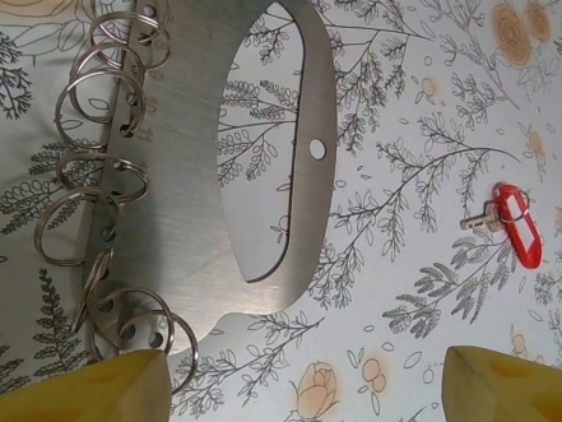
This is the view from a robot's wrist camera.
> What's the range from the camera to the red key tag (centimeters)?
25.3cm
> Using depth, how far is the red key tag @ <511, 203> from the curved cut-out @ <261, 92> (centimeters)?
15.0cm
